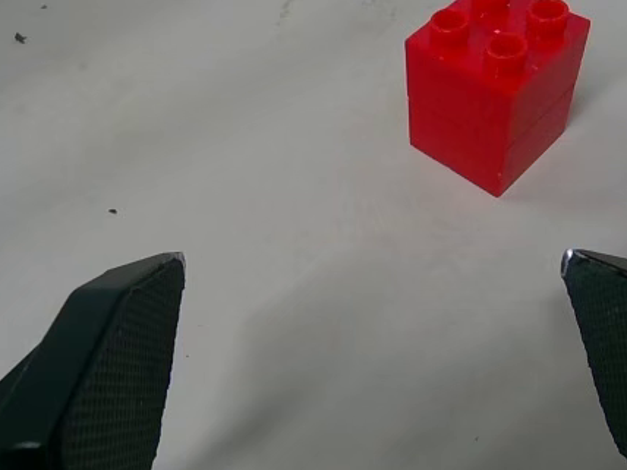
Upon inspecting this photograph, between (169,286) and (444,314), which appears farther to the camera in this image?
(444,314)

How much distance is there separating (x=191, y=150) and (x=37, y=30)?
106 millimetres

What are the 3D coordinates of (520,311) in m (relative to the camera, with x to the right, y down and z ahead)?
(0.044, 0.016, 0.124)

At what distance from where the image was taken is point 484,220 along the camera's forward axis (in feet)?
0.457

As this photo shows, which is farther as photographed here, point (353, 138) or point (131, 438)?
point (353, 138)

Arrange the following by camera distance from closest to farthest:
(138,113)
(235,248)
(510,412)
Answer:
(510,412)
(235,248)
(138,113)

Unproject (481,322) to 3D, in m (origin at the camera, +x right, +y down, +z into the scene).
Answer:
(0.036, 0.019, 0.124)

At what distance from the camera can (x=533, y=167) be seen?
145mm

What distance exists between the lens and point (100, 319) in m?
0.071

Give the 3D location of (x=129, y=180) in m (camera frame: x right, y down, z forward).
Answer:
(-0.053, -0.016, 0.168)

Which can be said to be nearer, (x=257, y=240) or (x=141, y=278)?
(x=141, y=278)

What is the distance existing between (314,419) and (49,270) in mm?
84

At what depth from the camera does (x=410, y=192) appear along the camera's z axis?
0.485ft

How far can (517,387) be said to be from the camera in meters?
0.113

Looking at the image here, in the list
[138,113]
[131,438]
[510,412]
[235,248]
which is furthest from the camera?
[138,113]

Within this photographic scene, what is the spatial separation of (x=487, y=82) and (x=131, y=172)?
0.337 feet

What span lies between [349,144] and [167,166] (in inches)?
2.08

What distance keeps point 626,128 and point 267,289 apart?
9.9 centimetres

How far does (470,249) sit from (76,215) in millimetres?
108

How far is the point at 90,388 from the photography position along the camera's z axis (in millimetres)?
64

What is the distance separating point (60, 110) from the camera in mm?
193

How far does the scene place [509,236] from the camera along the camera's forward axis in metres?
0.135

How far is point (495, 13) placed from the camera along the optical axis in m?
0.133
